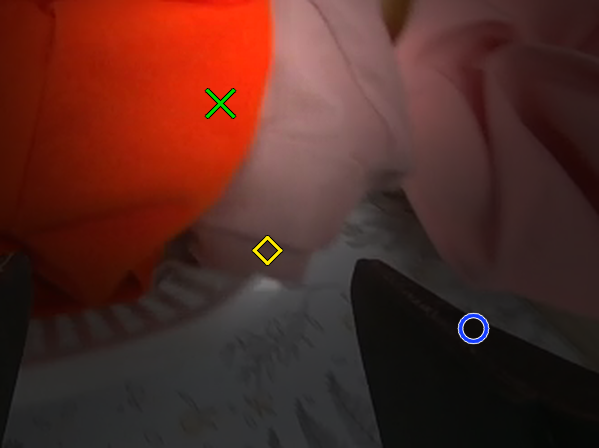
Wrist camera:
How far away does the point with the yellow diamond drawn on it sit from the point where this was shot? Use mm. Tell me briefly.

238 mm, roughly.

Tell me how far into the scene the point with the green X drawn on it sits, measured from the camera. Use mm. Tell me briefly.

The depth is 209 mm.

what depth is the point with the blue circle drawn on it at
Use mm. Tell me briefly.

The depth is 108 mm.

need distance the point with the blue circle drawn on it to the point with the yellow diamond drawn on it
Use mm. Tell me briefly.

They're about 134 mm apart.

